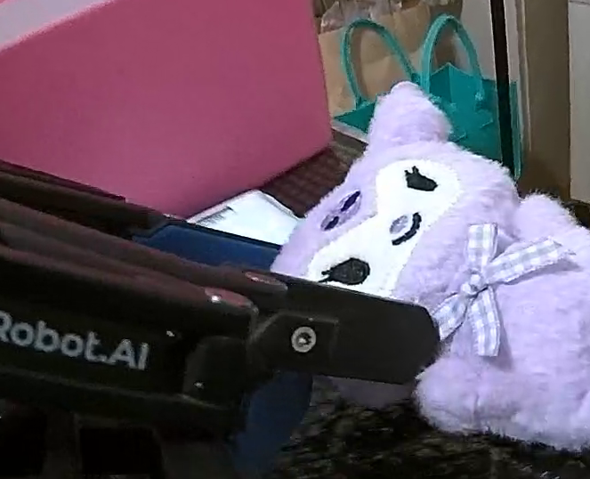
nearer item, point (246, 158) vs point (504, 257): point (504, 257)
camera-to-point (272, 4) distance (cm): 28.7
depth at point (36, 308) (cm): 8.3
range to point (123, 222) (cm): 17.4
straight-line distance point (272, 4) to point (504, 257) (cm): 19.4
